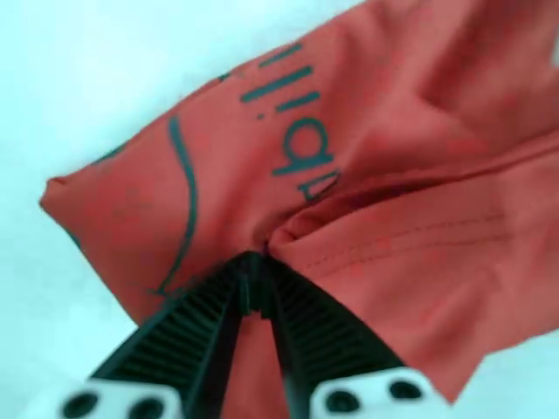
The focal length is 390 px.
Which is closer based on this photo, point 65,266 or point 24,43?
point 24,43

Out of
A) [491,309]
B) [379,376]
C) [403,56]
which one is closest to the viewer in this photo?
[379,376]

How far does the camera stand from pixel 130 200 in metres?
0.13

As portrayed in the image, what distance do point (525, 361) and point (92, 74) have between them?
0.21m

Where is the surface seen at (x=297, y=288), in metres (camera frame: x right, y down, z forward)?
(0.005, 0.022, 0.110)

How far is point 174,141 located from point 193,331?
0.06 metres

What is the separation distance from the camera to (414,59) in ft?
0.39

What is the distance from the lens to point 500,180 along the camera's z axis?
13.5cm

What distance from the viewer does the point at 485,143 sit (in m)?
0.13

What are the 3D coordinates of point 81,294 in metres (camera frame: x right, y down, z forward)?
(-0.081, 0.034, 0.162)

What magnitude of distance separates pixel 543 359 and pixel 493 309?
50 mm

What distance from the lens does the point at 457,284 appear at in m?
0.15

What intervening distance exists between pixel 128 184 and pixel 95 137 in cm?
2.6

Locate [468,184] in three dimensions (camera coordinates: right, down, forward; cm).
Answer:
(6.5, -0.9, 13.6)

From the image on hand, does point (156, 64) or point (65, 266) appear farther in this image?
point (65, 266)

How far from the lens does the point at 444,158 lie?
5.19 inches

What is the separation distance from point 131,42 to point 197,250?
0.07 m

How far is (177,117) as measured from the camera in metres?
0.12

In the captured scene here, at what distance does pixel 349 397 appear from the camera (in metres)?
0.07

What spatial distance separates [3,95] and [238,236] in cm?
9.3

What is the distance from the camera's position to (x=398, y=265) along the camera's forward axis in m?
0.14

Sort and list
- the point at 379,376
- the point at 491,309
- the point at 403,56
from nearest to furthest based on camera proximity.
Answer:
1. the point at 379,376
2. the point at 403,56
3. the point at 491,309

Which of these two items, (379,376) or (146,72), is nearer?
(379,376)
